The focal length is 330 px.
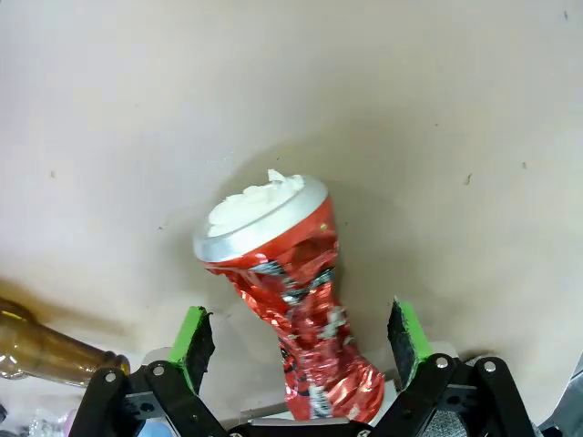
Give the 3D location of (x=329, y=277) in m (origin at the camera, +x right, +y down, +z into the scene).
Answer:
(0.014, 0.020, 0.124)

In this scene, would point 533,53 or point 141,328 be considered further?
point 141,328

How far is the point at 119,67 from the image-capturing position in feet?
0.361

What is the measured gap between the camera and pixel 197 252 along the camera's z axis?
119mm

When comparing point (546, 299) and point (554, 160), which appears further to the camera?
point (546, 299)

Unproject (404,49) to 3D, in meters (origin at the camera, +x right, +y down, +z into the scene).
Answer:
(0.043, -0.067, 0.109)

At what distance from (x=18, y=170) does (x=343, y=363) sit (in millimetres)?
188

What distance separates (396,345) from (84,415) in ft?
0.382

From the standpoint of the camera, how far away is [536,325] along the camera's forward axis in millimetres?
186

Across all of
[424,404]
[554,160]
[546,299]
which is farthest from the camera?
[546,299]

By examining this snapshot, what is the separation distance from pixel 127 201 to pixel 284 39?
0.097m

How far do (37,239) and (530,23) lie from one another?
273 mm

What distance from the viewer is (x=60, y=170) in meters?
0.130

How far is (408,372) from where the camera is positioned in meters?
0.105

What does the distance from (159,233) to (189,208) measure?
2.1 centimetres

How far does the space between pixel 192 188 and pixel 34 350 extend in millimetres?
150

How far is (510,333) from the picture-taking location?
187 millimetres

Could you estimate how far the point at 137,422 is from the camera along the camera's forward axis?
8.4 cm

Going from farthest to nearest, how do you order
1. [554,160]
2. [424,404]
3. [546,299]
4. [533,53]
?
[546,299], [554,160], [533,53], [424,404]

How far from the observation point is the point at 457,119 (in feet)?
0.399

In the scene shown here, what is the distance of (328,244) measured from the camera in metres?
0.116

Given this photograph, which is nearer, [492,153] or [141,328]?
[492,153]

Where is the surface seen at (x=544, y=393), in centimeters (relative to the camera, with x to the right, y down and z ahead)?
(27.1, 18.2, 24.4)
